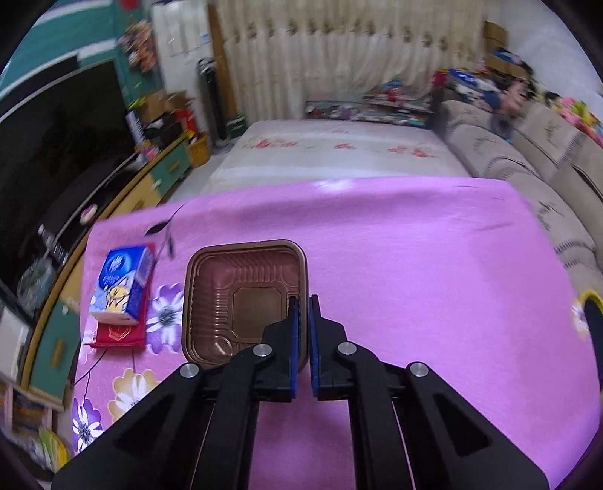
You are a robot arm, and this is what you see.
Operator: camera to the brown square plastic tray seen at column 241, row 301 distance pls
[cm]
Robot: Around 13.8 centimeters.
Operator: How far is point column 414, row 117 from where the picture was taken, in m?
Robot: 1.764 meters, roughly.
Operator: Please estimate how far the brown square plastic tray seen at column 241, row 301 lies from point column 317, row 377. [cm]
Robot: About 8.2 centimeters, straight-line.
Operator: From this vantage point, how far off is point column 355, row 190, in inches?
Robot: I'd estimate 9.1 inches.
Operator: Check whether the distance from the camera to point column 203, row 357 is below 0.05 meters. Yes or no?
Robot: No.
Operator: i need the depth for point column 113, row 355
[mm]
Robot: About 135 millimeters from the camera.
